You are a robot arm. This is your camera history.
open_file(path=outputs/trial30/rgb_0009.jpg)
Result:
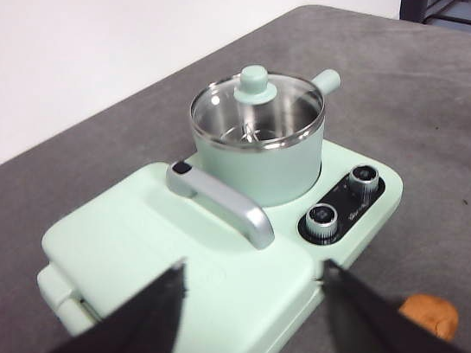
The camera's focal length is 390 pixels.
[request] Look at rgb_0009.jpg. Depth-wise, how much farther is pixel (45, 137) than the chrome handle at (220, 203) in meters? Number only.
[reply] 0.354
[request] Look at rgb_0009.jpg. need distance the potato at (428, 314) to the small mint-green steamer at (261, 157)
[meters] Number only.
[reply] 0.222
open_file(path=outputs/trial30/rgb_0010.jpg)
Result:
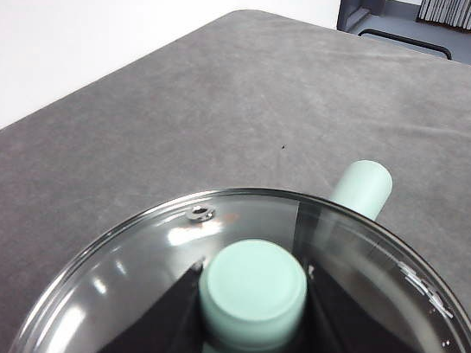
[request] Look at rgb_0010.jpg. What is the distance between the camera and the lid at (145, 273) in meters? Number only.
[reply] 0.170
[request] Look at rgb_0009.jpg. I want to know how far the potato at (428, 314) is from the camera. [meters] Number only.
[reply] 0.368
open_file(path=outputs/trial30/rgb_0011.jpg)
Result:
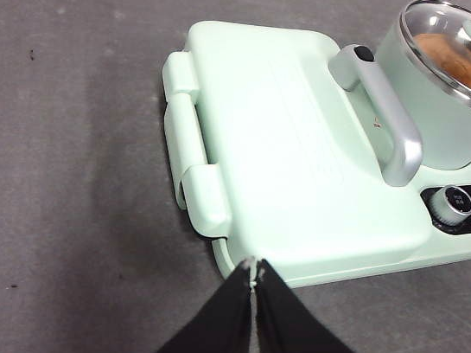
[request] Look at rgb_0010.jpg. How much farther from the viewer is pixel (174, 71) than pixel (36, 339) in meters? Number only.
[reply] 0.449
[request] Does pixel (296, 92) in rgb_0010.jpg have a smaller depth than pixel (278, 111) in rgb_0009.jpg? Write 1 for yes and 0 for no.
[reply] 0
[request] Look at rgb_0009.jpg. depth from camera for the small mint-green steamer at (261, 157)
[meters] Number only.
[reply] 0.406
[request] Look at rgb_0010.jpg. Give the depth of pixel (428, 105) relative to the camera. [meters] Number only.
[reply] 0.536
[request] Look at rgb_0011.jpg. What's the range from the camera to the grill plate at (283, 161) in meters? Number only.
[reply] 0.304
